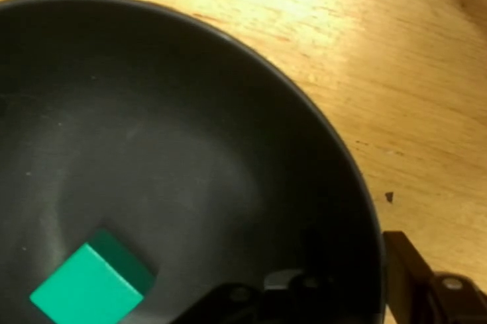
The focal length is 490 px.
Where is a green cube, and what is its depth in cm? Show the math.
Pixel: (97, 285)
Edge pixels: (65, 261), (122, 318)
Size in the image = √((122 - 65)² + (318 - 261)²) = 81 px
Physical size ≈ 3.1 cm
Depth = focal length · physical size / size in the image = 490 · 3.1 / 81 = 18.8 cm
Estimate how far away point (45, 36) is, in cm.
14.0
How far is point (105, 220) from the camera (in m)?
0.197
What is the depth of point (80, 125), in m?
0.181
